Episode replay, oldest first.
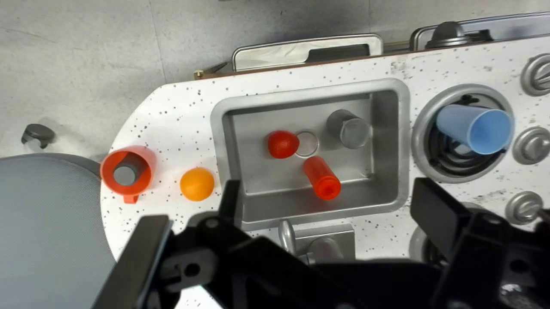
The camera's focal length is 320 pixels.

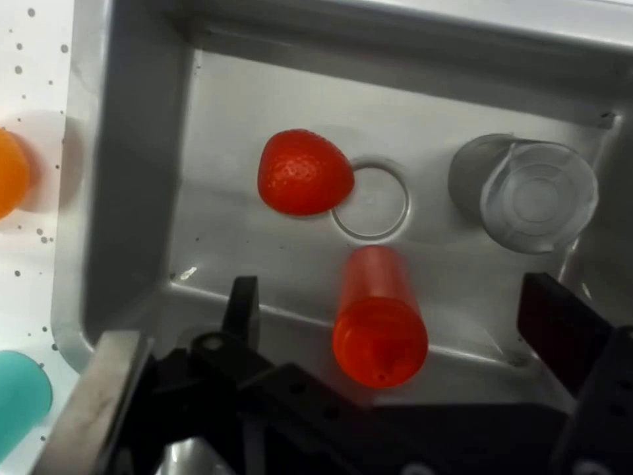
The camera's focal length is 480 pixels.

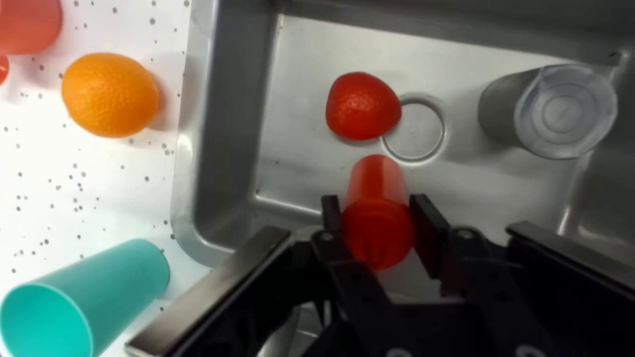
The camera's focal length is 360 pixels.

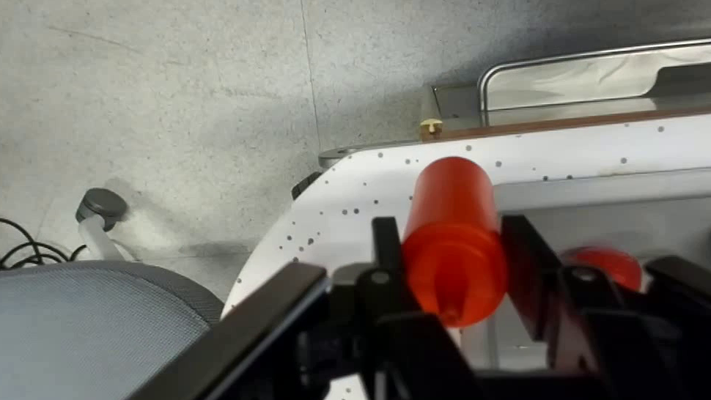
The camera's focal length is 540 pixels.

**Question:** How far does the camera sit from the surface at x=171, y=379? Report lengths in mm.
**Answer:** It's about 90 millimetres away.

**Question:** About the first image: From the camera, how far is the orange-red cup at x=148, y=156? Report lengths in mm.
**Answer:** It's about 374 millimetres away.

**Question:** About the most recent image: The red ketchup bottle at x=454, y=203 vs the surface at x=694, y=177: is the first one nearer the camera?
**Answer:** Yes

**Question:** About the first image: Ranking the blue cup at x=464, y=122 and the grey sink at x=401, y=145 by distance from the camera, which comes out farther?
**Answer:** The grey sink is the more distant one.

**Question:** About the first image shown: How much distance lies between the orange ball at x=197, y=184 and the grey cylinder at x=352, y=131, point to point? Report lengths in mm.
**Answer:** The distance is about 208 millimetres.

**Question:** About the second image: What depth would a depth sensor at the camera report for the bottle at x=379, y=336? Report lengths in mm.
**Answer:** The bottle at x=379, y=336 sits about 167 millimetres away.

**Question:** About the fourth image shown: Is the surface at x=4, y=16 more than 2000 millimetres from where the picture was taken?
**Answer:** No

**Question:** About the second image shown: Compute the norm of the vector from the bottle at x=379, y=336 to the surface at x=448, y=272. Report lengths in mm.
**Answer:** Around 105 millimetres.

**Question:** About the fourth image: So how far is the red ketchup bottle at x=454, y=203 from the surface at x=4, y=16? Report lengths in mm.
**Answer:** Roughly 1004 millimetres in a straight line.

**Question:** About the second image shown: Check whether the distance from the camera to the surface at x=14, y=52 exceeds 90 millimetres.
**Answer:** Yes

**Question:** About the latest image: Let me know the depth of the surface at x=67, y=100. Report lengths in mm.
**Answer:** 919 millimetres or so.

